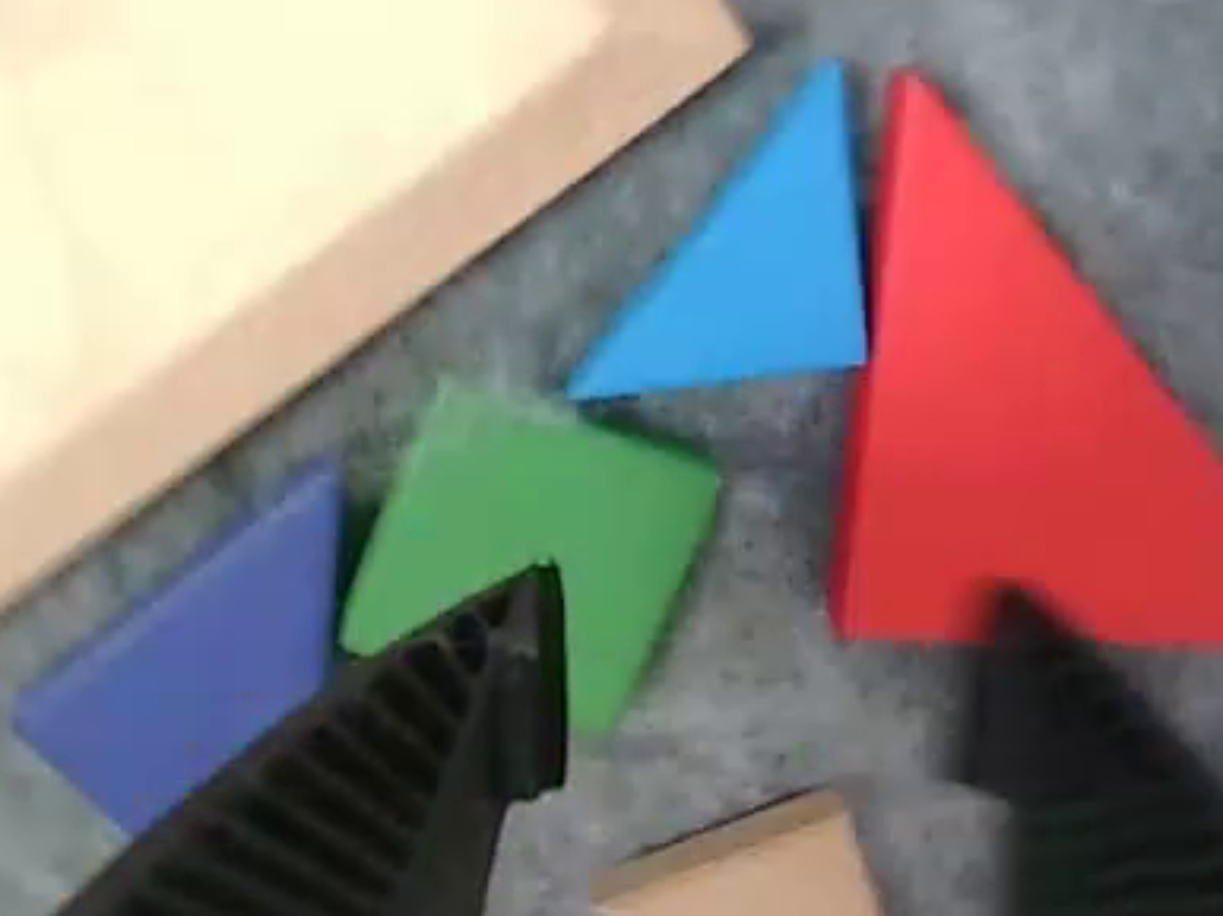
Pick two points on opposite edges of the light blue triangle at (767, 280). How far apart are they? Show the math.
True size ≈ 2.5 cm
Edges: (698, 225), (864, 357)
Size in pixels = sqrt((864 - 698)^2 + (357 - 225)^2) = 212 px
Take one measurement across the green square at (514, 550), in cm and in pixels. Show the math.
True size ≈ 3.6 cm
Edges: (386, 507), (674, 604)
Size in pixels = sqrt((674 - 386)^2 + (604 - 507)^2) = 304 px
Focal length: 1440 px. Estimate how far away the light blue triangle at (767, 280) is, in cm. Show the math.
Distance = focal length * true size / size in pixels = 1440 * 2.5 / 212 = 17.0 cm
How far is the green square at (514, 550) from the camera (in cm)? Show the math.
Distance = focal length * true size / size in pixels = 1440 * 3.6 / 304 = 17.1 cm
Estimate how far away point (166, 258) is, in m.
0.16
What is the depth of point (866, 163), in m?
0.17
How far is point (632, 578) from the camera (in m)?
0.17
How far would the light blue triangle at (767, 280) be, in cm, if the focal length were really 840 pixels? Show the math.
Distance = focal length * true size / size in pixels = 840 * 2.5 / 212 = 9.9 cm
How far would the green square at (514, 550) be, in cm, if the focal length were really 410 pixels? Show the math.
Distance = focal length * true size / size in pixels = 410 * 3.6 / 304 = 4.9 cm
